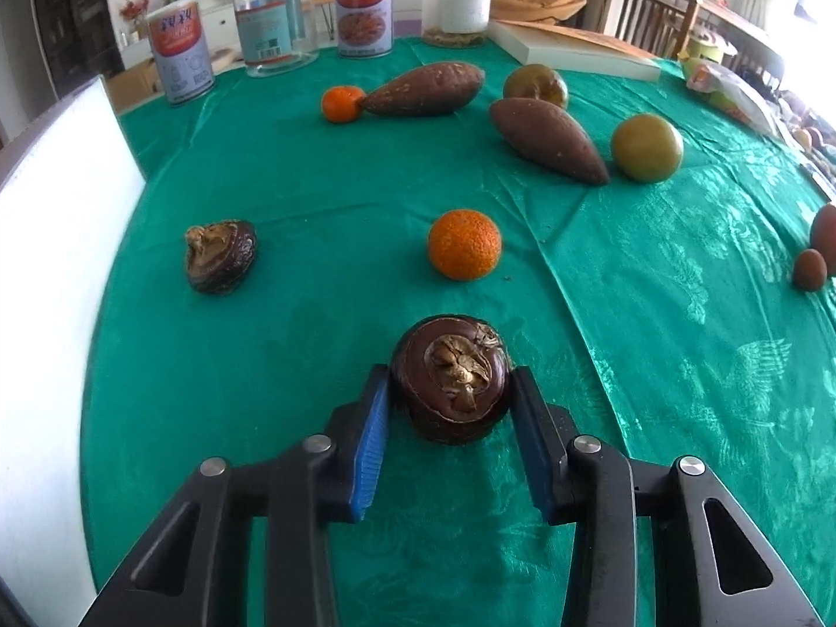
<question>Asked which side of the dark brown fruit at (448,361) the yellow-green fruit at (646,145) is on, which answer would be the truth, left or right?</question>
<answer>right</answer>
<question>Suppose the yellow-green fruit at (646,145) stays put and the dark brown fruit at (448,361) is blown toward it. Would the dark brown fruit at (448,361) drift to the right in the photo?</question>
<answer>yes</answer>
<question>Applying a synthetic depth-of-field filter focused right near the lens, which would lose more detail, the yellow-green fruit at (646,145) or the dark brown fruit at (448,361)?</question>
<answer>the yellow-green fruit</answer>
